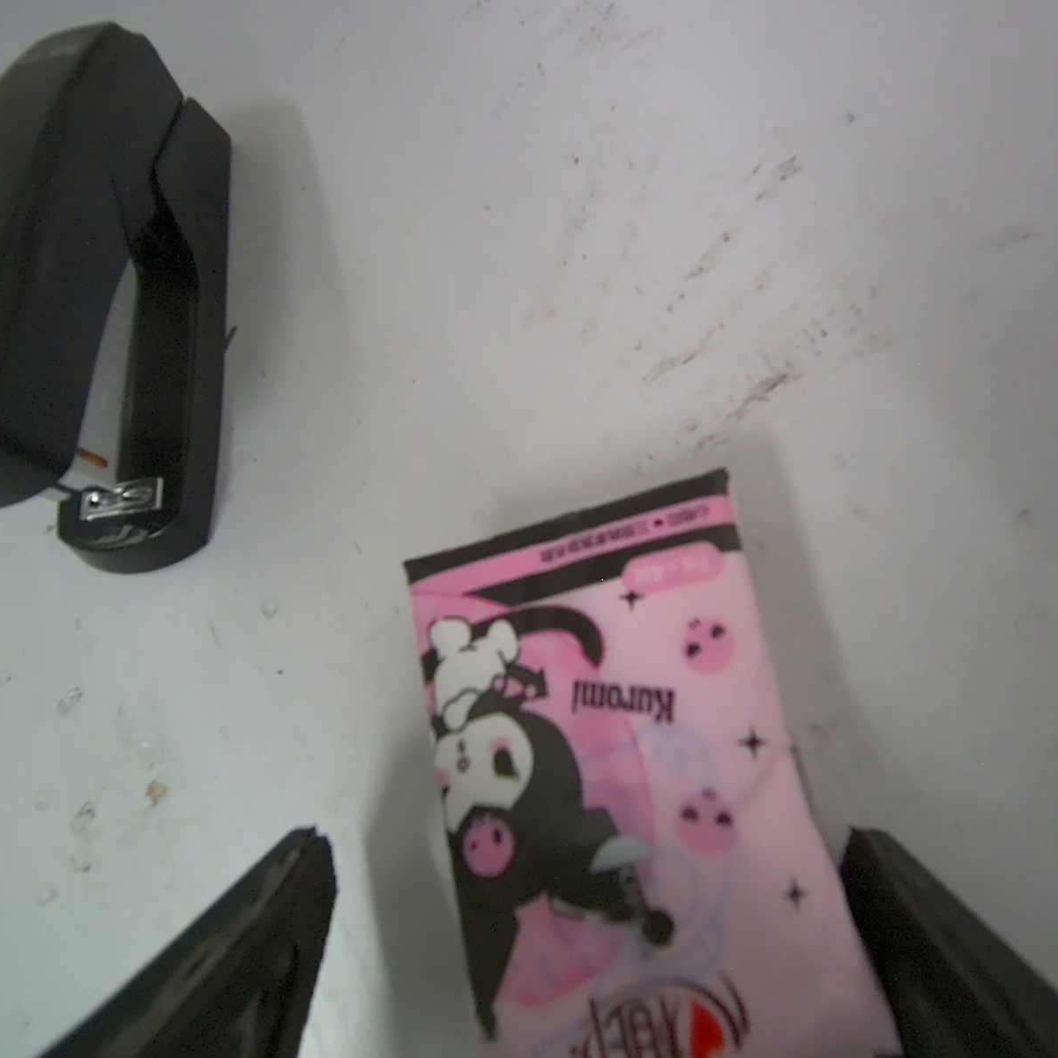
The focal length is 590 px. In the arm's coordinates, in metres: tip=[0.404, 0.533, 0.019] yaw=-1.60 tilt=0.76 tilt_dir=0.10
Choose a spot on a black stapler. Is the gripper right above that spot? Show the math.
Black stapler: pixel (77, 182)
Where the gripper would land: (572, 864)
Offset right in the picture ≈ -0.086 m
Offset up in the picture ≈ 0.106 m
Picture right, in the arm's axes = (cos(yaw), sin(yaw)) = (cos(-1.60), sin(-1.60)) = (-0.029, -1.000)
Picture up, in the arm's axes = (-sin(yaw), cos(yaw)) = (1.000, -0.029)
Move = offset right × picture right + offset up × picture up = -0.086 × (-0.029, -1.000) + 0.106 × (1.000, -0.029) = (0.108, 0.083) m
New position = tip + move = (0.404, 0.533) + (0.108, 0.083) = (0.512, 0.616) m
Distance to move = √(0.108² + 0.083²) = 0.136 m
Lined up (within 0.02 m)? 0.136 ≥ 0.02, so no
